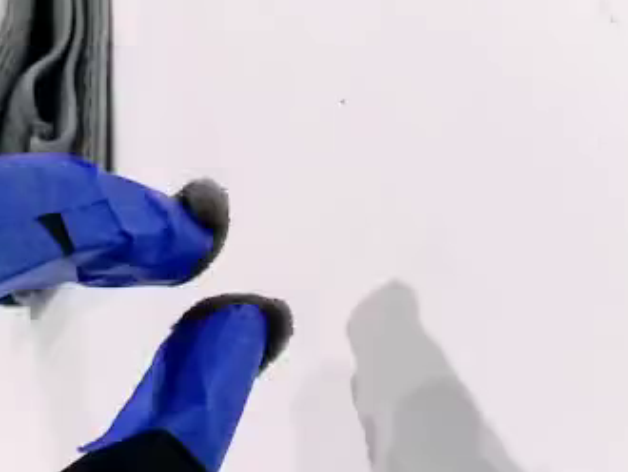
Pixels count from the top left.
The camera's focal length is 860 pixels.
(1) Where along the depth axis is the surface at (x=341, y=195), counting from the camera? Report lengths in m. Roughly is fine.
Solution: 0.18 metres
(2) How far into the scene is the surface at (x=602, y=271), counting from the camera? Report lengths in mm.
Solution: 124 millimetres
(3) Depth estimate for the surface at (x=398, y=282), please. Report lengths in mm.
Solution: 161 millimetres
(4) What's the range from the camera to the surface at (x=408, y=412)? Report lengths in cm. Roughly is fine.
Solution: 15 centimetres
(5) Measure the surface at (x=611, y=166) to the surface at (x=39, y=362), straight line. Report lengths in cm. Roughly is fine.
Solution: 27 centimetres
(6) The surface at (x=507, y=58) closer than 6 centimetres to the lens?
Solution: nope
